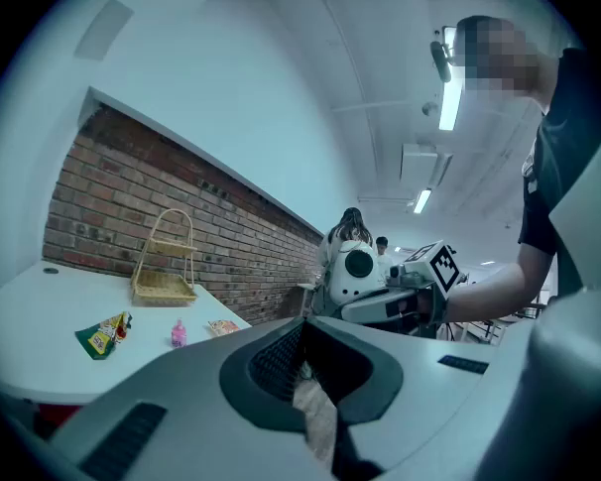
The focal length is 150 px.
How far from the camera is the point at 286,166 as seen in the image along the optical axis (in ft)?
3.749

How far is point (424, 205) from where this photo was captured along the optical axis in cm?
294.0

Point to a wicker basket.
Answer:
[163, 280]

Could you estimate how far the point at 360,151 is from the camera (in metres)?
2.395

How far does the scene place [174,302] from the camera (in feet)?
1.439

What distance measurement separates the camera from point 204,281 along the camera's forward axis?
0.825 m

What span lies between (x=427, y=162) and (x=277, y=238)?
2.475m

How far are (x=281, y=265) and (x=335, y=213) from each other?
1.247 meters

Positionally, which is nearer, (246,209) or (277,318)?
(246,209)

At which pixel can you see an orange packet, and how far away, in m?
(223, 327), 0.380 m

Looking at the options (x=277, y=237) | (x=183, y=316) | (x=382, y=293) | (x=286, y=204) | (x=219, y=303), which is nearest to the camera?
(x=382, y=293)

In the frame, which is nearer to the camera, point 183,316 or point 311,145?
point 183,316

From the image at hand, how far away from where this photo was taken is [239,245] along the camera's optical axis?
103.7 cm

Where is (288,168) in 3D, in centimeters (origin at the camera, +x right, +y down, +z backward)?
(-10.2, -59.5, -116.4)

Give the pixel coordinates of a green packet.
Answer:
(103,336)

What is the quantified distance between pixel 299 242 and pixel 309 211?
38.6cm

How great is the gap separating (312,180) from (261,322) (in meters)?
1.529

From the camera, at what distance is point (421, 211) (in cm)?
335.4

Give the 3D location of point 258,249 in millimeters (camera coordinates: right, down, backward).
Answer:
(-346, 72, -1204)

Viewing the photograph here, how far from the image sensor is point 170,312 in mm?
368
